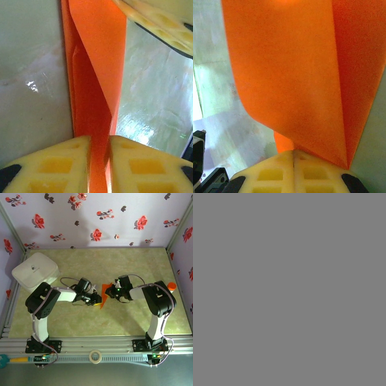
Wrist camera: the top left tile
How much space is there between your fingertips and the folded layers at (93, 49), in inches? 1.6
